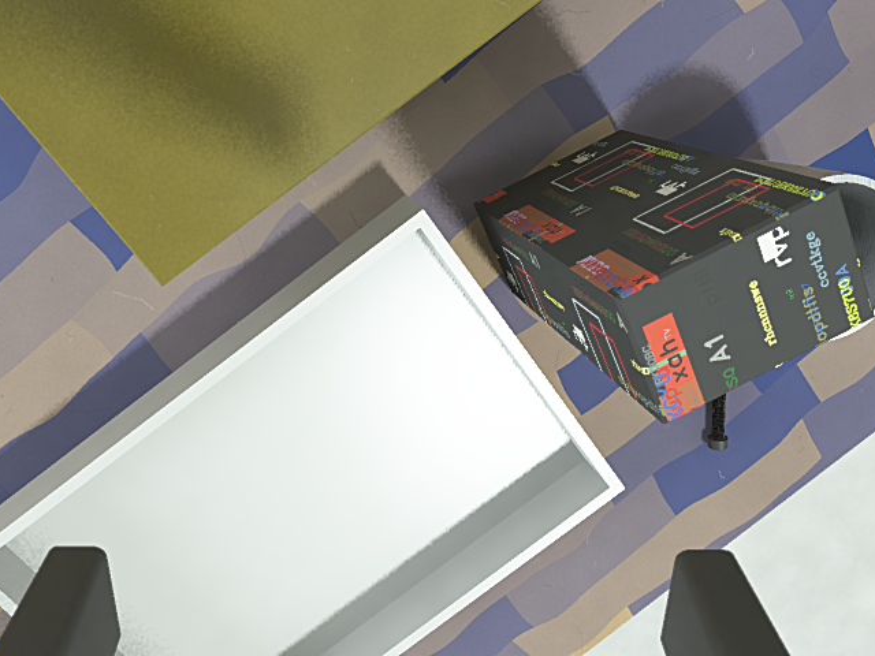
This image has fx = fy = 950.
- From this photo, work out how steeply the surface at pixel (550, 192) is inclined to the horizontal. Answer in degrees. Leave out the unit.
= 90
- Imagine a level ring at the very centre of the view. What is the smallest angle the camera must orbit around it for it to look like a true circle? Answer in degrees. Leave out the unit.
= 22
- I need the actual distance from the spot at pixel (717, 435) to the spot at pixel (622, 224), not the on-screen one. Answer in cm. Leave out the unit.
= 12
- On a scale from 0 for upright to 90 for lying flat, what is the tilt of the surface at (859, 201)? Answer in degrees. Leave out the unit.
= 2
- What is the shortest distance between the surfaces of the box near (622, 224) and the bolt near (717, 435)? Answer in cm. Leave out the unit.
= 5
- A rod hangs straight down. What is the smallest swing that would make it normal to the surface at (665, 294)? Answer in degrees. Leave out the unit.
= 0
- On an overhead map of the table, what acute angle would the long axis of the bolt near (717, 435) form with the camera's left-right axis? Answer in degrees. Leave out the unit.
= 86
